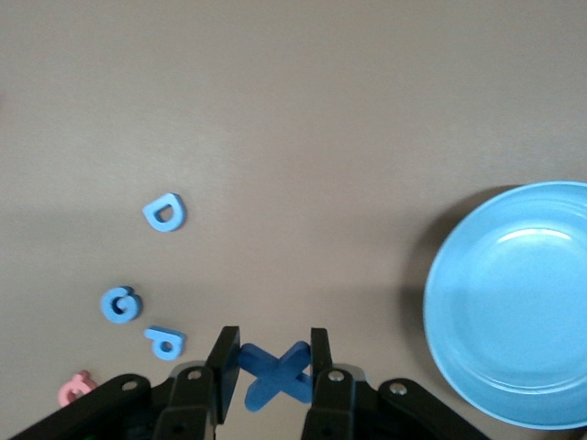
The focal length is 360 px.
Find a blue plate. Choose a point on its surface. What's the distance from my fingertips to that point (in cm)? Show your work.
Where the fingertips would meet: at (274, 358), depth ≈ 16.4 cm
Blue plate: at (506, 297), depth ≈ 28.2 cm
Forward = object depth − fingertip depth = 28.2 − 16.4 = 11.8 cm
Right of the fingertips ≈ 17.9 cm
Down from the fingertips ≈ -0.3 cm
Straight-line distance = √(forward² + right² + down²) = √(11.8² + 17.9² + (-0.3)²) = 21.4 cm
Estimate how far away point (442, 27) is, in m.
0.268
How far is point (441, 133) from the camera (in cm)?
27.8
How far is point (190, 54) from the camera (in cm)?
28.0
